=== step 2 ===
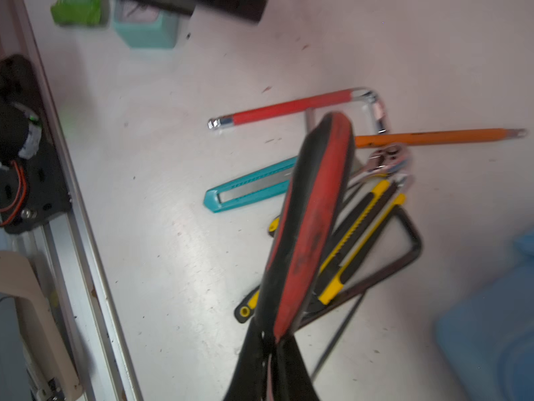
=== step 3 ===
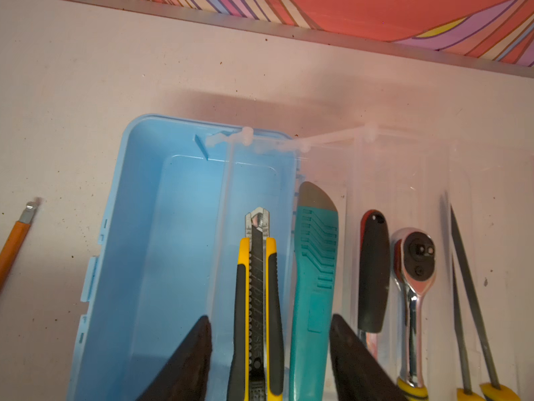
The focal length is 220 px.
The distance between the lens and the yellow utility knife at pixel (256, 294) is sixteen centimetres.
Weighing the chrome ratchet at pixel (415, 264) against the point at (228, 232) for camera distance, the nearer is the chrome ratchet at pixel (415, 264).
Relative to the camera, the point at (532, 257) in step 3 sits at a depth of twenty-seven centimetres.
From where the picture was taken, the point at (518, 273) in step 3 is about twenty-six centimetres away.
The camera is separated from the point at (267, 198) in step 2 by twenty-three centimetres.
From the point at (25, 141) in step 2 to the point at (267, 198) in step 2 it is twenty-seven centimetres.
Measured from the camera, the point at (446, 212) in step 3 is twenty-seven centimetres away.
